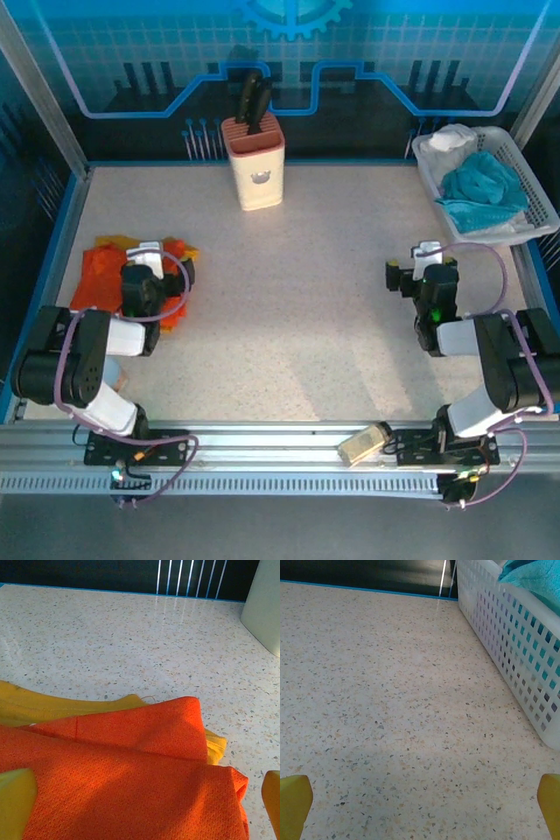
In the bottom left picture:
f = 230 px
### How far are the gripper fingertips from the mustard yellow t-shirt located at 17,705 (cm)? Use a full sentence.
The straight-line distance between the gripper tips and the mustard yellow t-shirt located at 17,705 is 16.0 centimeters.

